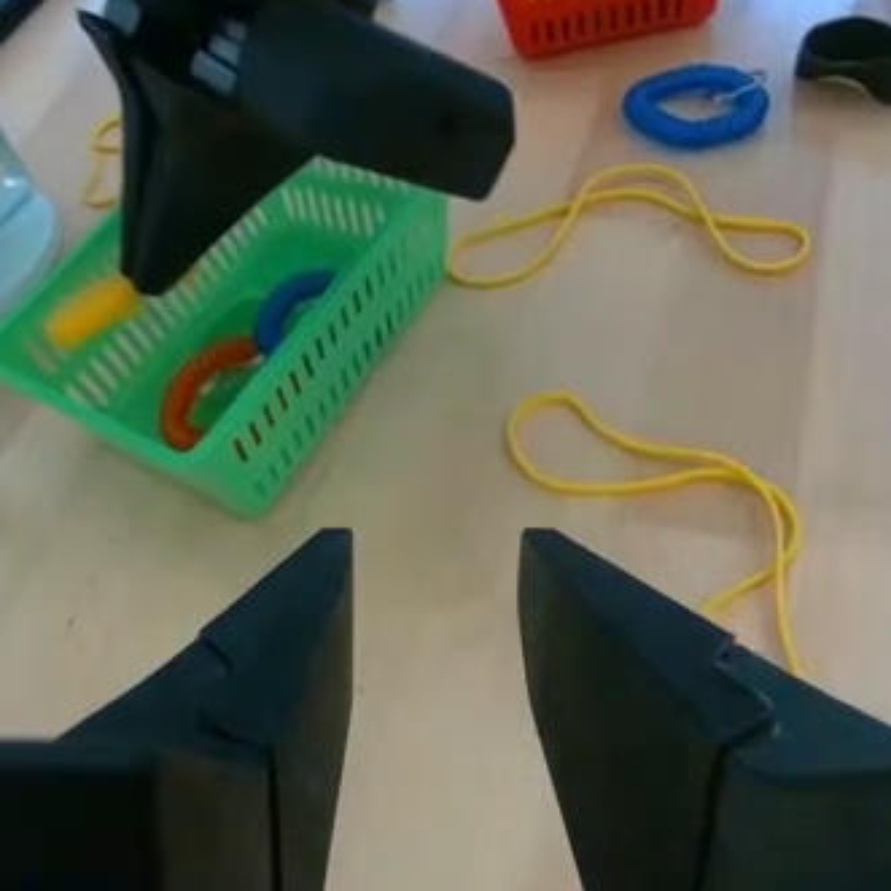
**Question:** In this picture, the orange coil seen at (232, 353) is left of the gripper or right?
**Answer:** left

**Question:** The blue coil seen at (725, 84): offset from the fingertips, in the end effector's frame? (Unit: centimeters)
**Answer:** right 14.2, up 6.3, forward 28.6

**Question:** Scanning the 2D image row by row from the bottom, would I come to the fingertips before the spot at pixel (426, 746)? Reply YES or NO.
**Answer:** NO.

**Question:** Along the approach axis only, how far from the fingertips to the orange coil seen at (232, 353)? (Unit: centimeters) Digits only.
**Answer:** 20.8

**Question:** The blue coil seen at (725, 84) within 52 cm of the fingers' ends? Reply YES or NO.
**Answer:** YES.

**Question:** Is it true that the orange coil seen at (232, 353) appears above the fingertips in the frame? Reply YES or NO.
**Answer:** YES.

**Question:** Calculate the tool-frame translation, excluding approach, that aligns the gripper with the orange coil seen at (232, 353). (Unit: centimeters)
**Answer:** left 5.4, down 3.1

